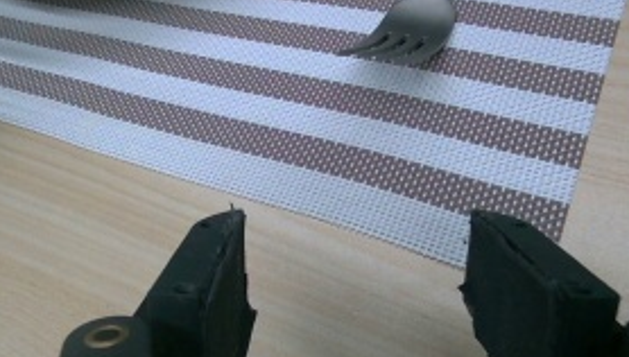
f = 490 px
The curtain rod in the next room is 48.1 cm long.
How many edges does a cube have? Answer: A cube has twelve edges.
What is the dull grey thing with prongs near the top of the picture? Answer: It is a fork.
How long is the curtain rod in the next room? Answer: 48.1 cm
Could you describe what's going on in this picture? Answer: A gripper with two dark jaws is held over a light wood-look surface. A brown and white striped placemat lies on it, with the pronged end of a grey fork visible near the top. A small part of something dark also shows at the top left edge.
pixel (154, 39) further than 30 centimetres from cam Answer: no
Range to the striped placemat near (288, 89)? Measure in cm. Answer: Roughly 16.7 centimetres from the viewpoint.
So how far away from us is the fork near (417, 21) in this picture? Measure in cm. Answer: About 16.6 centimetres.
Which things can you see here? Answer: Fork, placemat, light wood-look surface, dark gripper jaws
